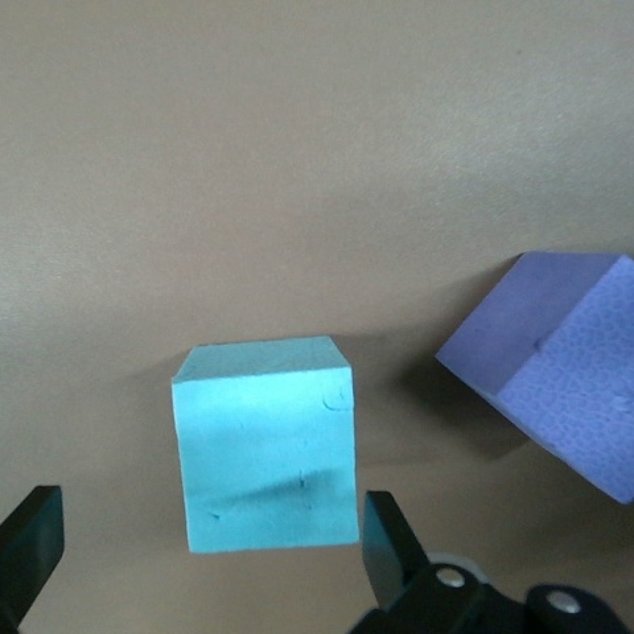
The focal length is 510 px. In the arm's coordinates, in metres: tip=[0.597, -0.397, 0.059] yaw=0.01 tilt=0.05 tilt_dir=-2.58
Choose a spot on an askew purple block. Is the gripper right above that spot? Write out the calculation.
Askew purple block: at (560, 349)
Going straight down, the gripper lands at: (215, 508)
Gap right in the picture: about 0.108 m
Gap up in the picture: about 0.052 m
Picture right, in the arm's axes = (cos(yaw), sin(yaw)) = (cos(0.01), sin(0.01)) = (1.000, 0.010)
Picture up, in the arm's axes = (-sin(yaw), cos(yaw)) = (-0.010, 1.000)
Move = gap right * picture right + gap up * picture up = 0.108 * (1.000, 0.010) + 0.052 * (-0.010, 1.000) = (0.107, 0.053) m
Goal = tip + move = (0.597, -0.397) + (0.107, 0.053) = (0.704, -0.344) m
Distance to move = sqrt(0.107^2 + 0.053^2) = 0.119 m
Lined up (within 0.02 m)? 0.119 >= 0.02, so no
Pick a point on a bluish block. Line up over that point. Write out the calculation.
Bluish block: at (263, 408)
Going straight down, the gripper lands at: (215, 508)
Gap right in the picture: about 0.016 m
Gap up in the picture: about 0.034 m
Picture right, in the arm's axes = (cos(yaw), sin(yaw)) = (cos(0.01), sin(0.01)) = (1.000, 0.010)
Picture up, in the arm's axes = (-sin(yaw), cos(yaw)) = (-0.010, 1.000)
Move = gap right * picture right + gap up * picture up = 0.016 * (1.000, 0.010) + 0.034 * (-0.010, 1.000) = (0.016, 0.034) m
Goal = tip + move = (0.597, -0.397) + (0.016, 0.034) = (0.613, -0.363) m
Distance to move = sqrt(0.016^2 + 0.034^2) = 0.038 m
Lined up before the move (within 0.02 m)? 0.038 >= 0.02, so no
